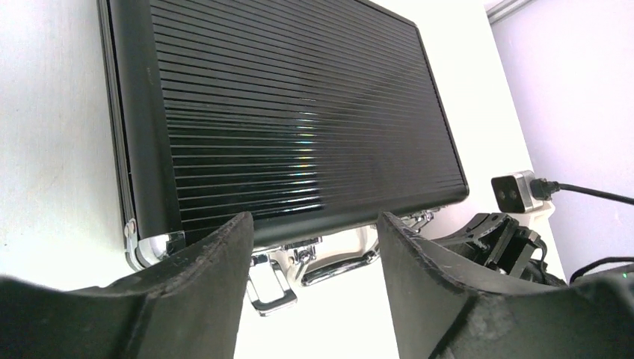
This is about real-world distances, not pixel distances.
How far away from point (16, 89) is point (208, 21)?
0.106 m

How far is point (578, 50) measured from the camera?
681 millimetres

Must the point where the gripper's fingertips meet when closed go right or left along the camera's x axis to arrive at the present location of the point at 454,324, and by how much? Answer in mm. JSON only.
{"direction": "right", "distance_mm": 30}

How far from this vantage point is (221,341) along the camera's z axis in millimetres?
100

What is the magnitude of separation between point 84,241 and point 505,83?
821 millimetres

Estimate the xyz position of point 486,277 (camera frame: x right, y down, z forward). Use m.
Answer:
(0.039, 0.023, 0.074)

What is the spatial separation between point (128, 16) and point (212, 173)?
8.5cm

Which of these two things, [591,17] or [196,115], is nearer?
[196,115]

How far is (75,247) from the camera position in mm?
165

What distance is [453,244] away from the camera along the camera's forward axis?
306mm

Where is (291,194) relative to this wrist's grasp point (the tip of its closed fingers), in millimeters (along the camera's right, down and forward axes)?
(-13, -10, 31)

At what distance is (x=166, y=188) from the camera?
0.137 metres

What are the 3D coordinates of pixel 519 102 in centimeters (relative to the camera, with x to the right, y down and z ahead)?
(48.1, -18.6, 76.4)

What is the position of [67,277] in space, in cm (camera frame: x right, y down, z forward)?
(-12.6, 4.9, 16.0)

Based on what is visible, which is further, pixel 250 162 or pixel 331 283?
pixel 331 283

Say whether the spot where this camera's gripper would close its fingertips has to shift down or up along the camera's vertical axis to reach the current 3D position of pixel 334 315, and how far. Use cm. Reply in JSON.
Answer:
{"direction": "down", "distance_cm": 9.1}

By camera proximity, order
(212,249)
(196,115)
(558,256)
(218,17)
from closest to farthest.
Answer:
(212,249)
(196,115)
(218,17)
(558,256)

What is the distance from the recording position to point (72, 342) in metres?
0.045

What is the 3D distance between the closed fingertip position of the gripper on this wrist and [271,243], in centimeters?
3.5

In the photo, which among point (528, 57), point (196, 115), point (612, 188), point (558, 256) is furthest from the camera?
point (528, 57)

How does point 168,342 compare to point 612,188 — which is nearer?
point 168,342

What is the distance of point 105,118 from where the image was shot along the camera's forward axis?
0.190 meters

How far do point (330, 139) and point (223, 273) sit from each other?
0.126 meters

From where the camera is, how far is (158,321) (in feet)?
0.202

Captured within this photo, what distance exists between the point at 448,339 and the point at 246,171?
0.400 ft

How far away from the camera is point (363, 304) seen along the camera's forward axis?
0.282 meters

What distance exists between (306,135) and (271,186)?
0.140 feet
